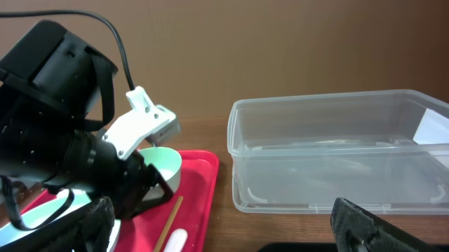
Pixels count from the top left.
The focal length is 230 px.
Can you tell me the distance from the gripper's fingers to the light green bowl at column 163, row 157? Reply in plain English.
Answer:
The light green bowl at column 163, row 157 is 31.6 centimeters away.
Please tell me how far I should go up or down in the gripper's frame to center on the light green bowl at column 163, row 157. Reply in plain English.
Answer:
The gripper should go 14.2 centimeters down.
